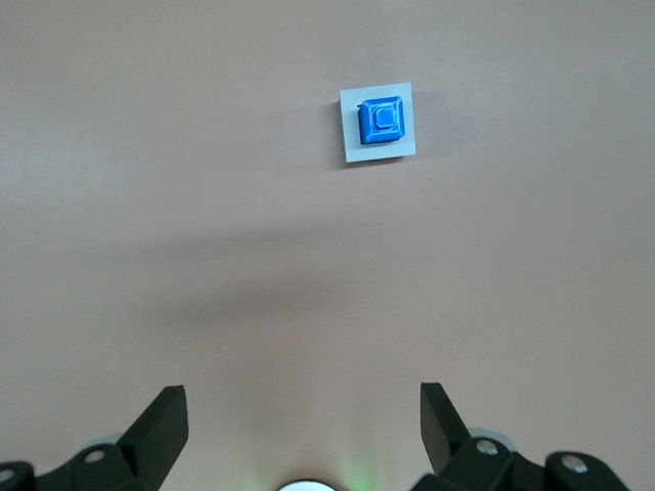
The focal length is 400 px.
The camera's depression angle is 79°.
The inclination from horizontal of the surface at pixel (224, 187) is 0°.
